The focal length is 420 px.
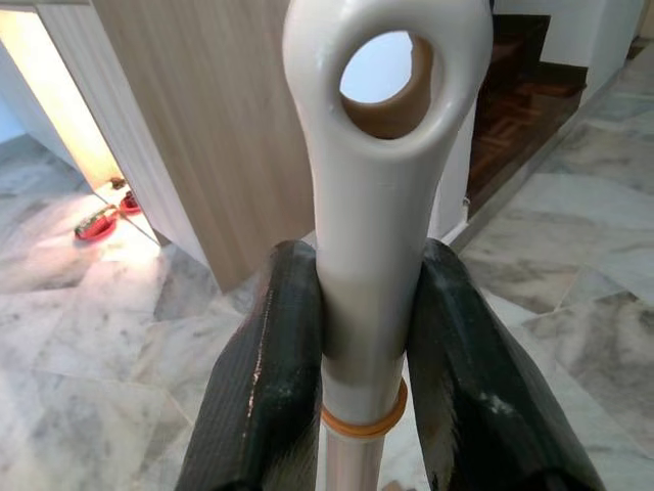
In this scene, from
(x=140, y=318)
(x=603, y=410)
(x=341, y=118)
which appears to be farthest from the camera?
(x=140, y=318)

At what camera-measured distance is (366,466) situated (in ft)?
0.402

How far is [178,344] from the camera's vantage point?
109.5 centimetres

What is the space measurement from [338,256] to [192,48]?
37.75 inches

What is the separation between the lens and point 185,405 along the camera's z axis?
3.143 feet

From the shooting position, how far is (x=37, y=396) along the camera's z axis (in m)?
1.031

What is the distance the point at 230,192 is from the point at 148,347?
1.528 feet

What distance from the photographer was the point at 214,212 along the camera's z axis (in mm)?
1074

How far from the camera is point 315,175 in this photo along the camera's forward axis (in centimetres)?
6.8

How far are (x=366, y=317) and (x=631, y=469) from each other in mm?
976

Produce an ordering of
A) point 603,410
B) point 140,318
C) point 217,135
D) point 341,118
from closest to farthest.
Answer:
1. point 341,118
2. point 603,410
3. point 217,135
4. point 140,318

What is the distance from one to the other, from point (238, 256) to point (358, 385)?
3.705ft

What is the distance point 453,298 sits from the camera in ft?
0.232

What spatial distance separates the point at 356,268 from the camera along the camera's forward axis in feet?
0.238

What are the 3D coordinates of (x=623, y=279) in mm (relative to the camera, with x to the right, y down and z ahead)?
(753, 92, 1051)

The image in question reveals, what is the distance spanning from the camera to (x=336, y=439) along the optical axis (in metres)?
0.111

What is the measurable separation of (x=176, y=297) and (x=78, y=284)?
0.368m

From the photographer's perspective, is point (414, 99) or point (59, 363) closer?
point (414, 99)

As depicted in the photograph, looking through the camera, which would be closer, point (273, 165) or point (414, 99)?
point (414, 99)

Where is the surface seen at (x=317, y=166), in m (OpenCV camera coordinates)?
(-0.002, -0.012, 0.066)

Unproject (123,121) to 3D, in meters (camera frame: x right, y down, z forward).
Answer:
(-0.478, -0.284, 0.958)

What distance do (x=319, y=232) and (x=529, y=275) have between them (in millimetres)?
1159

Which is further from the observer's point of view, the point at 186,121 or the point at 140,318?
the point at 140,318
